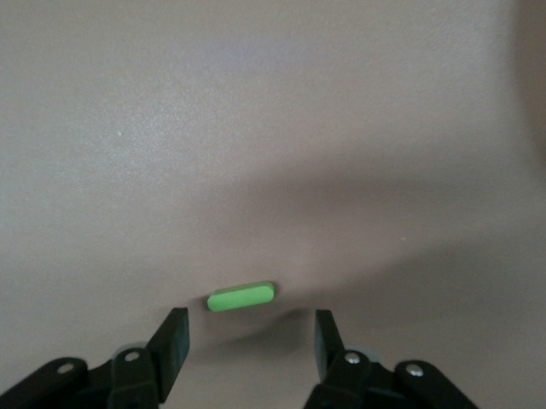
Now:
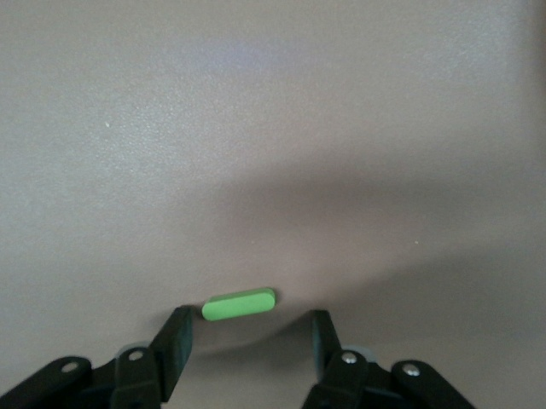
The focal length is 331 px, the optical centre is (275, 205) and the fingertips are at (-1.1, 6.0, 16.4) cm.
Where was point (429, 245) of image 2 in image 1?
[417, 241]
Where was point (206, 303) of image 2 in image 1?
[211, 296]
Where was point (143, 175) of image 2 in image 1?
[152, 179]
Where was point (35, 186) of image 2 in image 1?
[54, 190]
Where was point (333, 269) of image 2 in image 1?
[328, 263]
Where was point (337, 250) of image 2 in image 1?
[331, 246]
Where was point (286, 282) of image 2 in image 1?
[284, 275]
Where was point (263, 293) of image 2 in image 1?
[263, 286]
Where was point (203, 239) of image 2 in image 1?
[208, 237]
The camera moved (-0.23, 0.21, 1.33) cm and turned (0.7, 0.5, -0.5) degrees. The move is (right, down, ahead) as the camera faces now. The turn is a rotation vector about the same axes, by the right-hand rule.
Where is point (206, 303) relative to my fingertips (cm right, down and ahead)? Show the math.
In image 1: (211, 296)
Lens distortion: small
Corrected for the turn = (211, 296) rotated by (-0.7, -0.5, 0.5) degrees = (207, 300)
Parallax in y = 300 − 303 = -3 px, too small to triangulate
Estimated depth ≈ 14.6 cm
Right of the camera = (x − centre x) × depth / focal length = (206 − 275) × 14.6 / 331 = -3.0 cm
Down from the camera = (y − centre y) × depth / focal length = (303 − 205) × 14.6 / 331 = 4.3 cm
Offset = (right, down, depth) − fingertips = (-3.0, 4.3, 14.6) − (-1.1, 6.0, 16.4) = (-1.9, -1.7, -1.8) cm
Between the fingers? no
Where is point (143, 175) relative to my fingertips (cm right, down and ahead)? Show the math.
In image 1: (152, 179)
Lens distortion: small
Corrected for the turn = (152, 179) rotated by (-0.7, -0.5, 0.5) degrees = (149, 182)
Parallax in y = 182 − 175 = 7 px, too small to triangulate
Estimated depth ≈ 14.6 cm
Right of the camera = (x − centre x) × depth / focal length = (143 − 275) × 14.6 / 331 = -5.8 cm
Down from the camera = (y − centre y) × depth / focal length = (175 − 205) × 14.6 / 331 = -1.3 cm
Offset = (right, down, depth) − fingertips = (-5.8, -1.3, 14.6) − (-1.1, 6.0, 16.4) = (-4.7, -7.3, -1.8) cm
Between the fingers? no
